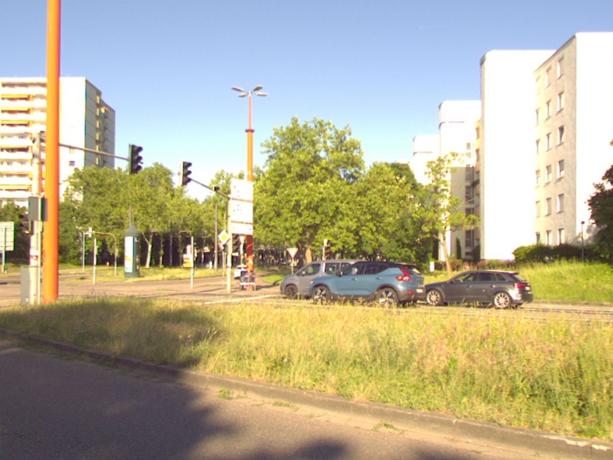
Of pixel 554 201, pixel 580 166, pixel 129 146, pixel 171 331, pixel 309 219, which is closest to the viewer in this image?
pixel 171 331

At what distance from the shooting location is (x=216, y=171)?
256ft

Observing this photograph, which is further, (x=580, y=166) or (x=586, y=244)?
(x=580, y=166)

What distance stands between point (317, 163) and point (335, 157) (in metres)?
4.21

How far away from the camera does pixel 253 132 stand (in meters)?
39.5

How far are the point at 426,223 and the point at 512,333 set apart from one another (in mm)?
40171

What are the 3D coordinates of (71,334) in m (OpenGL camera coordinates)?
(-3.82, -1.64, -9.78)

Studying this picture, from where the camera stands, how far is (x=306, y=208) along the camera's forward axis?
60.5 m

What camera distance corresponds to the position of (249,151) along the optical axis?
3924cm

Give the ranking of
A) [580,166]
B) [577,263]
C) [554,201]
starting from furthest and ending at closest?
[554,201]
[580,166]
[577,263]

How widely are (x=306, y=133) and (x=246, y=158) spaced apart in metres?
25.0

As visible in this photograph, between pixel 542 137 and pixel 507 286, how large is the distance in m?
37.1

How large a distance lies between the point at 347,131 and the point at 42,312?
168 feet

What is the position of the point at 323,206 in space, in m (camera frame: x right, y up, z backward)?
(1.54, 2.11, -57.40)

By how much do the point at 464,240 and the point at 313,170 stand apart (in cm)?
2698

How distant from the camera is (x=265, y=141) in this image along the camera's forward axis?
63354 millimetres

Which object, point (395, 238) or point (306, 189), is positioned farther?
point (306, 189)

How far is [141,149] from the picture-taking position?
2479 cm

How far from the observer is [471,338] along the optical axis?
7183mm

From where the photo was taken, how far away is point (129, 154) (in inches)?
967

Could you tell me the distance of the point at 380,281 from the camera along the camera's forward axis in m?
21.2

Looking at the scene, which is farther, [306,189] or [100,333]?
[306,189]

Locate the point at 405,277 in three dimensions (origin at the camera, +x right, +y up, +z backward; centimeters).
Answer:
(333, -157, -2081)
